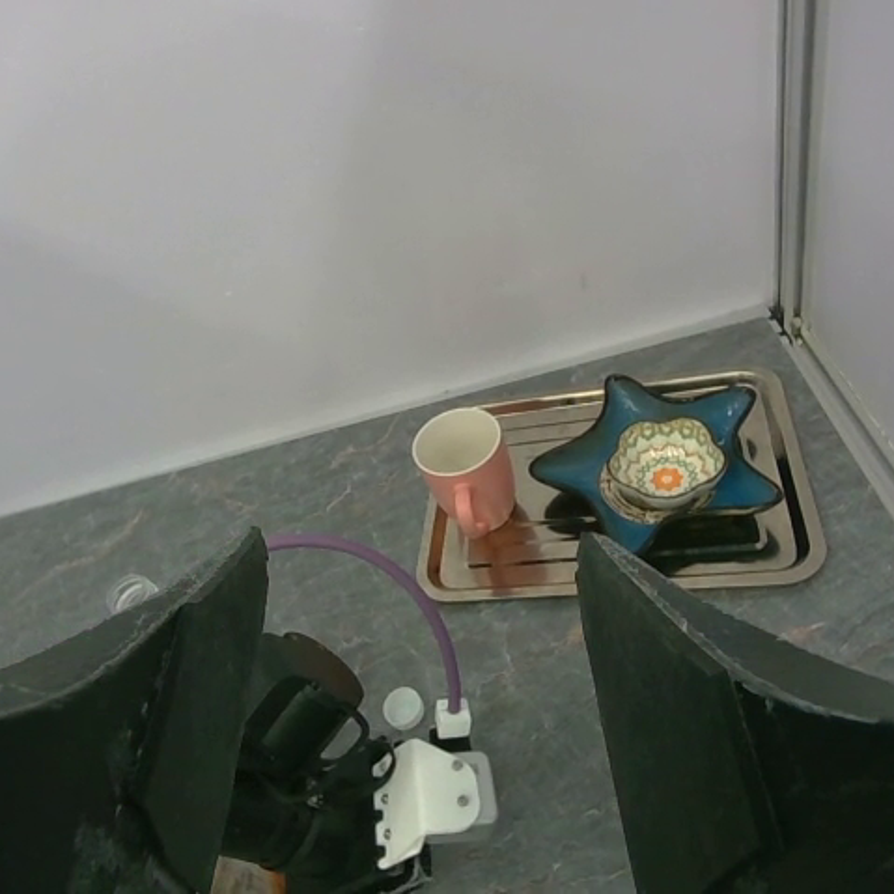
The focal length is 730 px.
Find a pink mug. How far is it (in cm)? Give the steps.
Location: (460, 450)
Endpoints: (442, 413), (498, 525)
Size in pixels = √((498 − 442)² + (525 − 413)²) = 125 px
Actual size ≈ 11.7 cm
Depth = focal length × actual size / size in pixels = 730 × 11.7 / 125 = 68.3 cm
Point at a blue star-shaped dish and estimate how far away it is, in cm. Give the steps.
Location: (572, 465)
Endpoints: (558, 489), (741, 423)
Size in pixels = √((741 − 558)² + (489 − 423)²) = 195 px
Actual size ≈ 17.2 cm
Depth = focal length × actual size / size in pixels = 730 × 17.2 / 195 = 64.4 cm
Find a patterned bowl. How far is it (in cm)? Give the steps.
Location: (667, 463)
Endpoints: (615, 486), (712, 438)
Size in pixels = √((712 − 615)² + (486 − 438)²) = 108 px
Actual size ≈ 9.4 cm
Depth = focal length × actual size / size in pixels = 730 × 9.4 / 108 = 63.5 cm
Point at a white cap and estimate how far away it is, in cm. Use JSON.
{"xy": [402, 706], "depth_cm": 60.3}
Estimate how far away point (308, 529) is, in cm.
78.7
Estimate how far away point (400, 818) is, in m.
0.40
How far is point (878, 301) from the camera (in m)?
0.63
